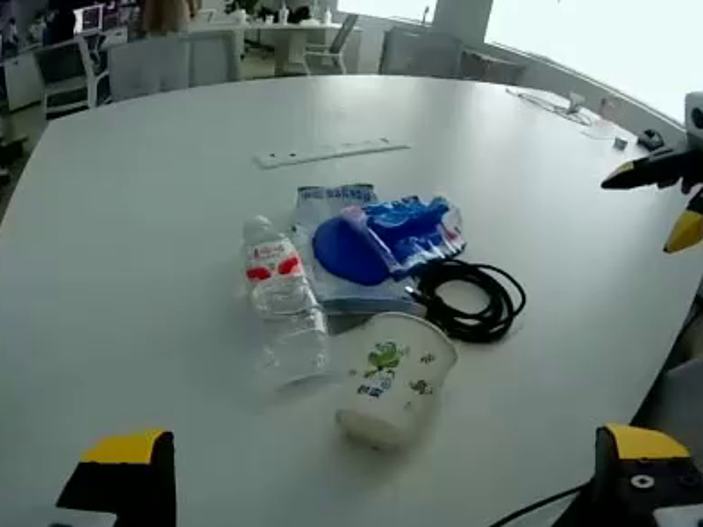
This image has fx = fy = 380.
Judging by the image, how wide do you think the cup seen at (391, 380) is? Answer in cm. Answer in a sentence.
To grasp the cup seen at (391, 380), the gripper must open about 6.9 centimetres.
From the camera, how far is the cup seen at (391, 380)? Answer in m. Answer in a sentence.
The cup seen at (391, 380) sits 0.235 metres from the camera.
